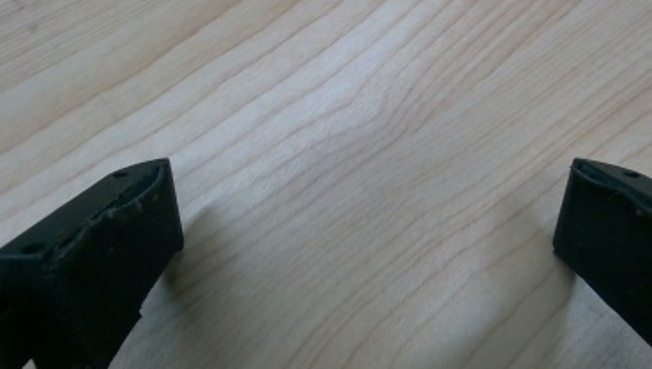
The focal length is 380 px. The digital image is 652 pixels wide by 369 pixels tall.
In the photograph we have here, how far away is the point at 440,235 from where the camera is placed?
0.096 metres

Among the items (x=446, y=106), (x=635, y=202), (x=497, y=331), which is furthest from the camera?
(x=446, y=106)

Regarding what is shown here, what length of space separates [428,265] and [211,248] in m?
0.054

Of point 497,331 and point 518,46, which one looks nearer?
point 497,331

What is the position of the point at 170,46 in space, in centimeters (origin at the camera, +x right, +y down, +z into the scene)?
(-4.9, -4.3, 12.2)

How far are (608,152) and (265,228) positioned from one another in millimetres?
96

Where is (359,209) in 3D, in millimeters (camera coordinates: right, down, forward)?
(9, 6, 100)

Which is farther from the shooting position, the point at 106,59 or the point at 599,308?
the point at 106,59

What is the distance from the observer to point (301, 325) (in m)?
0.090

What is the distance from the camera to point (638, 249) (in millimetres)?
64

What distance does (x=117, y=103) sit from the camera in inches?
4.52

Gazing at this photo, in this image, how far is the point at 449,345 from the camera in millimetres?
86

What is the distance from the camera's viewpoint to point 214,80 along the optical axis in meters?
0.117

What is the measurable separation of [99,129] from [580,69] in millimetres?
144

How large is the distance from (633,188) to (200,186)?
0.096 meters

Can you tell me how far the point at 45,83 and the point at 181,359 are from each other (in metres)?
0.092

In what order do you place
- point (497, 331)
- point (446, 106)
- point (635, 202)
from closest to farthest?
point (635, 202) < point (497, 331) < point (446, 106)

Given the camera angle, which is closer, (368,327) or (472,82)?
(368,327)

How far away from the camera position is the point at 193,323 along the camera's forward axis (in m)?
0.091

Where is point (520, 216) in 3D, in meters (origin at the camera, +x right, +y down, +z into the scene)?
(0.050, 0.008, 0.097)

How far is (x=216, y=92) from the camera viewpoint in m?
0.115

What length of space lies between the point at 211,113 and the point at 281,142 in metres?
0.023

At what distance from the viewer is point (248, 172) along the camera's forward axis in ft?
0.344
